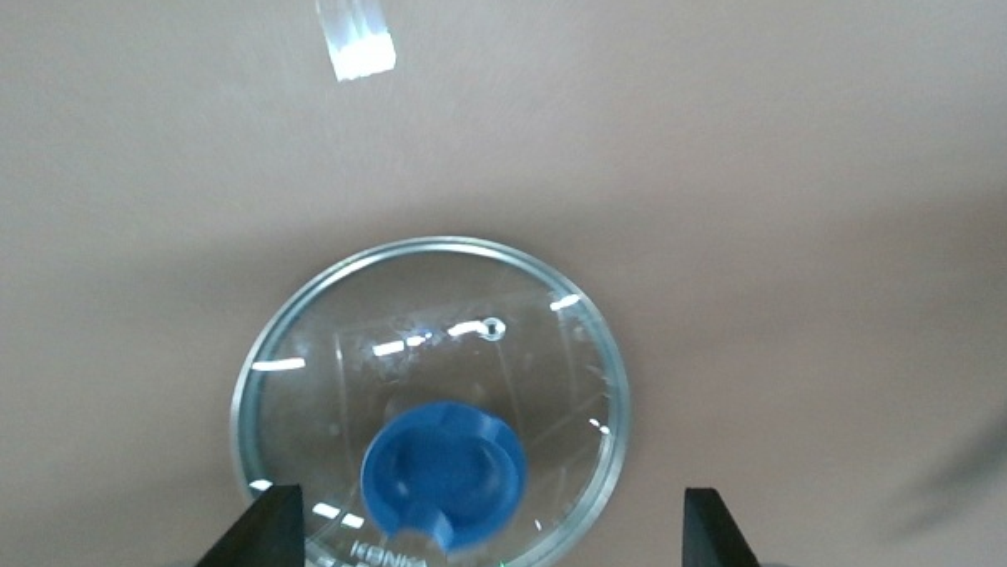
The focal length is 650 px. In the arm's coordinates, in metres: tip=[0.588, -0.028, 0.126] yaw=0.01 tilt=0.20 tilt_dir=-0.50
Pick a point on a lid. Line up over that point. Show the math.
Lid: pixel (432, 418)
Where the gripper would land: (463, 343)
Error right in the image ≈ -0.015 m
Error up in the image ≈ -0.017 m
Image right, in the arm's axes = (cos(yaw), sin(yaw)) = (cos(0.01), sin(0.01)) = (1.000, 0.010)
Image up, in the arm's axes = (-sin(yaw), cos(yaw)) = (-0.010, 1.000)
Move = error right · image right + error up · image up = -0.015 · (1.000, 0.010) + (-0.017) · (-0.010, 1.000) = (-0.015, -0.017) m
Target = tip + move = (0.588, -0.028) + (-0.015, -0.017) = (0.573, -0.045) m
Length of the move = √((-0.015)² + (-0.017)²) = 0.023 m
Lined up to begin with (within 0.02 m)? 0.023 ≥ 0.02, so no
